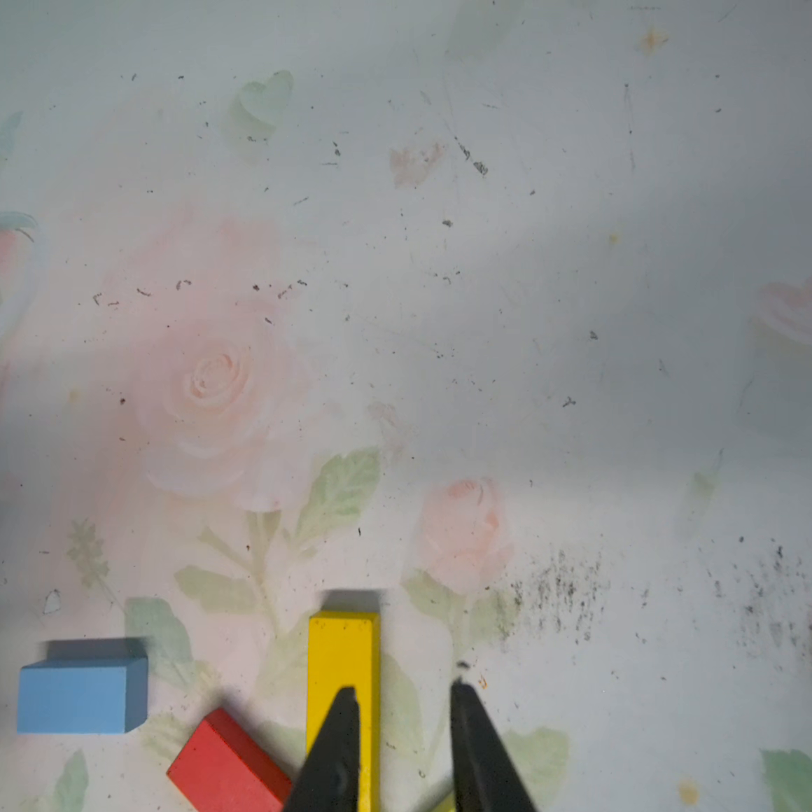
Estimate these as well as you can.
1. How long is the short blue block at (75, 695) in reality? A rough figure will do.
Estimated 0.06 m.
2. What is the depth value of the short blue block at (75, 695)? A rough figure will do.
Approximately 0.23 m.
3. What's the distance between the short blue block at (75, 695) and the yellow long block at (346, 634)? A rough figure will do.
I'd say 0.14 m.
